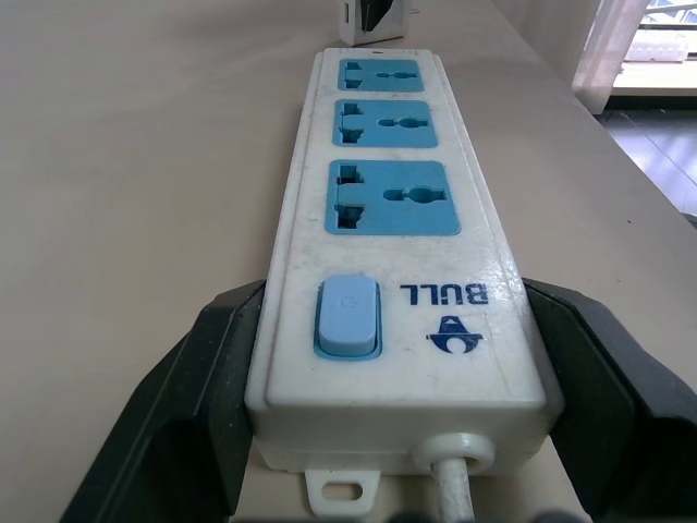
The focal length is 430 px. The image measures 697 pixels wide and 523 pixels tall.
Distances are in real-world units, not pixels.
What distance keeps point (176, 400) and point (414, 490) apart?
5.8 cm

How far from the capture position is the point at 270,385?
2.87 inches

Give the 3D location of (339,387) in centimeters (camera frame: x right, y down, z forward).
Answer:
(-0.2, 2.1, 7.4)

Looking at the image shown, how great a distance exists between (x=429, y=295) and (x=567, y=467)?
3.9 cm

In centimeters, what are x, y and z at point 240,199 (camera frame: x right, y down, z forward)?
(-4.1, -2.4, 16.3)

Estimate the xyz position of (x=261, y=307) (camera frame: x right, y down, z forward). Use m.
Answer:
(-0.018, 0.009, 0.090)

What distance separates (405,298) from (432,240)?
0.019 m

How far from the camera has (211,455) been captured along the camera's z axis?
63 millimetres

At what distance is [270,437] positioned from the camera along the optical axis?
0.258 feet

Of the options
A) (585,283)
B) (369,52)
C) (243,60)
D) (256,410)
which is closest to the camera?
(256,410)

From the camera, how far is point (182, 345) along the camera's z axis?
71 mm

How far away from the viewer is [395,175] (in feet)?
0.392

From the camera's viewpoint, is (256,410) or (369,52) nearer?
(256,410)

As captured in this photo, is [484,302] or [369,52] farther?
[369,52]

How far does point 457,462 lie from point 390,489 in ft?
0.071

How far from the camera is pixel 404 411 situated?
0.073 meters

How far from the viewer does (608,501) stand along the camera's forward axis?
0.218ft

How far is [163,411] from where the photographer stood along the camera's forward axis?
0.197 ft

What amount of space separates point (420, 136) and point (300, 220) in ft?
0.182

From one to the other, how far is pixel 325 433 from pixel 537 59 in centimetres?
28.4

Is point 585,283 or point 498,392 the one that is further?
point 585,283

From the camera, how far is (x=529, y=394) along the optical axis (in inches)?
2.85

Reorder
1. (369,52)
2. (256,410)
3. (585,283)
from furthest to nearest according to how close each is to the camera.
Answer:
(369,52) > (585,283) > (256,410)
